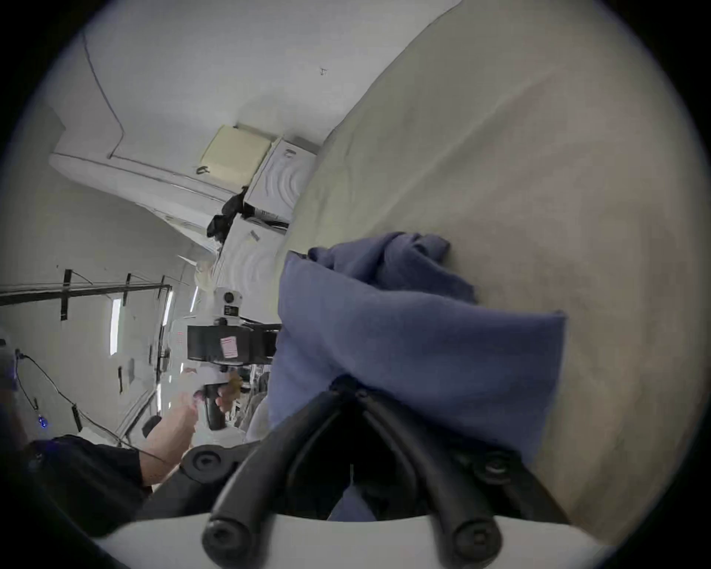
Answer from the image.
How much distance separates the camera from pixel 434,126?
5.1 in
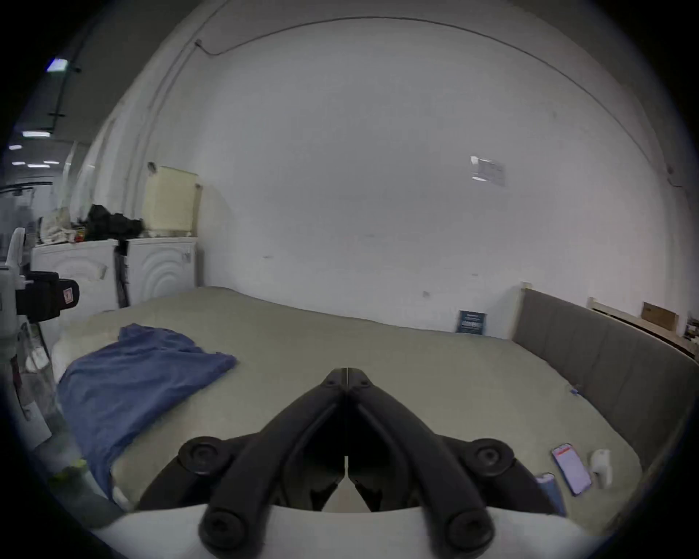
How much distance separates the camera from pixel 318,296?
47.8 in
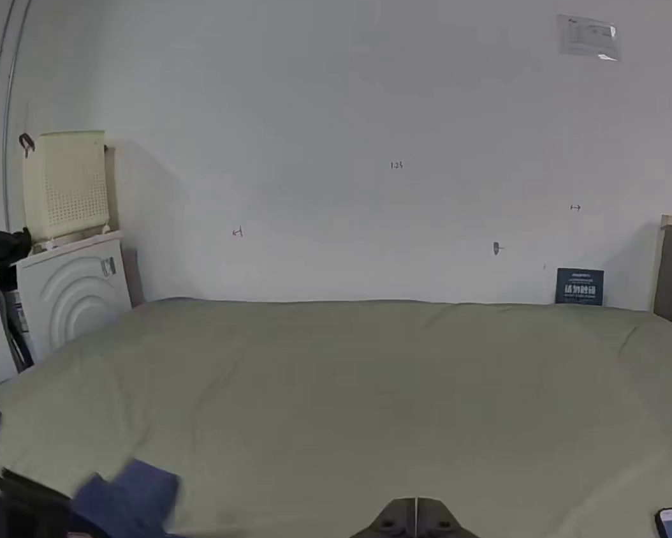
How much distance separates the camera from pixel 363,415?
21.6 in
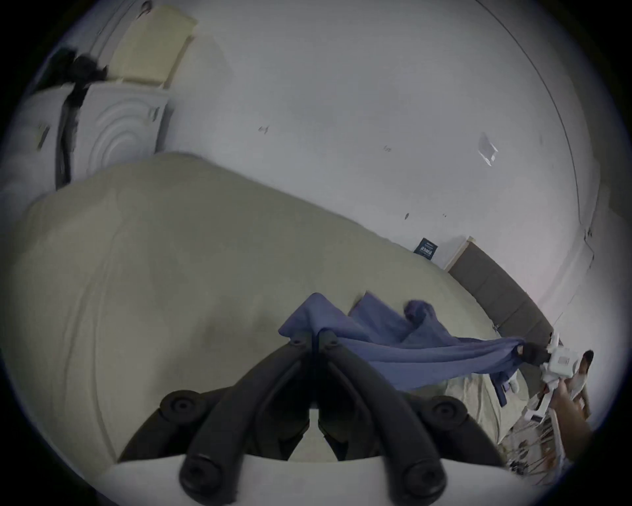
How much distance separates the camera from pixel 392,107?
29.5 in
